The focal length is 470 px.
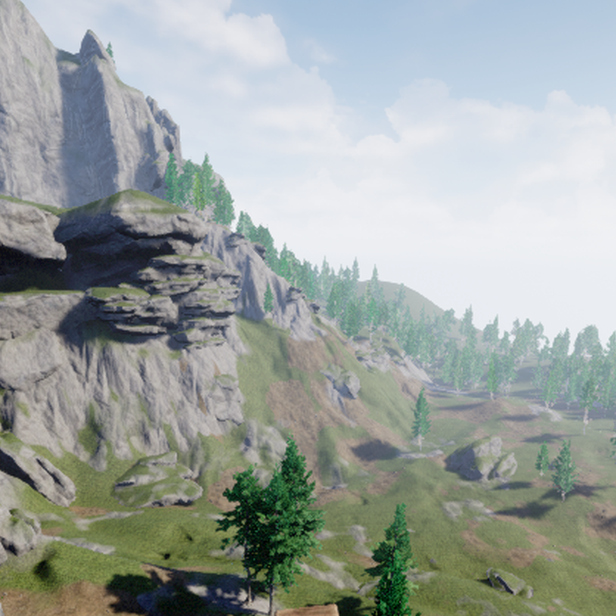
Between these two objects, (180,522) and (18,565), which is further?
(180,522)

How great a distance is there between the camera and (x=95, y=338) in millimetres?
77688

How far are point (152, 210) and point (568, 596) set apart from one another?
8091 cm

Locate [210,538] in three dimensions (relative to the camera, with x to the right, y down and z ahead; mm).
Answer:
(-11807, 28420, 55905)

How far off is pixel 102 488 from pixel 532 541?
60459mm

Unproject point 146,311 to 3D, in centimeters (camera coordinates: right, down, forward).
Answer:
(-2570, 136, 8084)

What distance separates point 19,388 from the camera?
2724 inches

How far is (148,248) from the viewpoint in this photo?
8212 cm

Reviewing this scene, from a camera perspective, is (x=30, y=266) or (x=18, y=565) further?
(x=30, y=266)

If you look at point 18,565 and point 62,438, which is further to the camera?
point 62,438

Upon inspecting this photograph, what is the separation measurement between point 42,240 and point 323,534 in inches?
2297

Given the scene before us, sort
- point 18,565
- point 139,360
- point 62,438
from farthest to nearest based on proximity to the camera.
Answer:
point 139,360 → point 62,438 → point 18,565

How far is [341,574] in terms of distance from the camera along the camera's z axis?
49023 mm

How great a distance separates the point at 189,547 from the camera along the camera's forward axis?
53.2 metres

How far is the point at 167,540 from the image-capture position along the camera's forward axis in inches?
2152

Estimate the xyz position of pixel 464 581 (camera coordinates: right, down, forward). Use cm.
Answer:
(1770, 3088, 4784)

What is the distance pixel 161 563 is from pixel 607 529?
63868mm

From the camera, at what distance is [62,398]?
7197cm

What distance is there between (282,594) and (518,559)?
1284 inches

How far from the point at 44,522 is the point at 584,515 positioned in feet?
244

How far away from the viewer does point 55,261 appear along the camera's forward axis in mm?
75971

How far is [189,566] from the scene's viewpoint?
45.9m

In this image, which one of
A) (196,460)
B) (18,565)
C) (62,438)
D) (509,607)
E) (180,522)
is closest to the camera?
(18,565)
